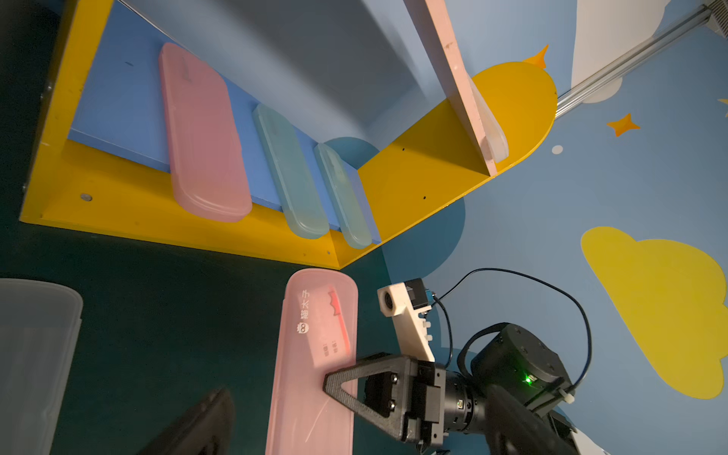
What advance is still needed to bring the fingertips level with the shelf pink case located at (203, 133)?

Around 9.1 in

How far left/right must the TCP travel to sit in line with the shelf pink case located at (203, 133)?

Left 6.5 in

